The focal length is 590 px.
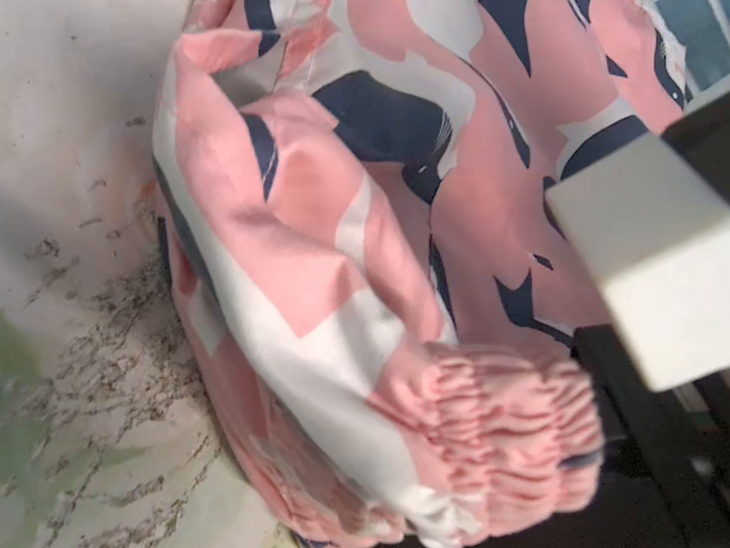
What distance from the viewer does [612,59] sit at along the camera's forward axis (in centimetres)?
38.5

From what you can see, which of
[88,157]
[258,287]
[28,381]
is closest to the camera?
[258,287]

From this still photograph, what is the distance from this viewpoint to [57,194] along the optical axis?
0.457 feet

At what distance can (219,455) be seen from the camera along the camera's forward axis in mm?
161

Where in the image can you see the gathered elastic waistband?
[510,447]

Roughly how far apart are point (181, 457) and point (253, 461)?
0.020 m

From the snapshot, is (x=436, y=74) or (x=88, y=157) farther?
(x=436, y=74)

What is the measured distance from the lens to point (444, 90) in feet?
0.751

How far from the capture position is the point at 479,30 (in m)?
0.285

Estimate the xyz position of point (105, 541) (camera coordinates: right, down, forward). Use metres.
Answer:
(-0.064, 0.061, 0.134)

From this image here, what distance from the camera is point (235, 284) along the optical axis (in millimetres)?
102

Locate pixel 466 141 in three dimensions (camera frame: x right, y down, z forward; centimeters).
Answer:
(3.6, -4.7, 23.6)

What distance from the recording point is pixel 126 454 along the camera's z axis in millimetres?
141

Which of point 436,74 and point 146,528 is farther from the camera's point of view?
point 436,74

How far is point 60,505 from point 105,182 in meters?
0.078

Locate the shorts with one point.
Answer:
(392, 137)

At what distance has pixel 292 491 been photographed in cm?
14.5

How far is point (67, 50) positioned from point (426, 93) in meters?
0.125

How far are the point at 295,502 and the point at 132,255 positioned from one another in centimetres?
7.5
